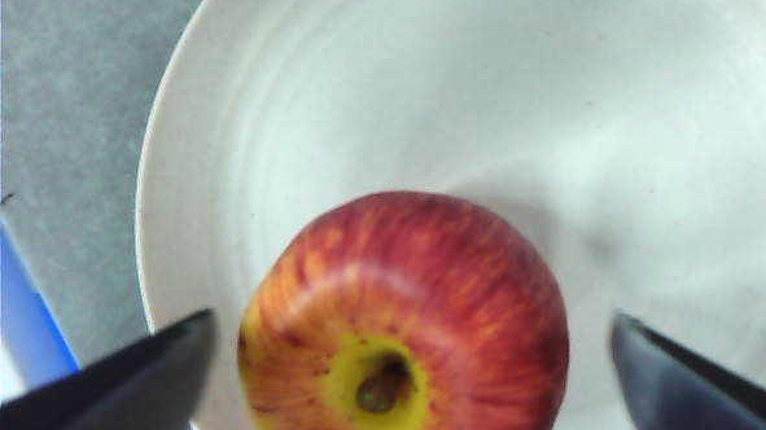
Distance from the end of the fingers to the plate at pixel x=600, y=71, please. Use a full sentence.
The distance from the fingertips to the plate at pixel x=600, y=71 is 3.4 inches.

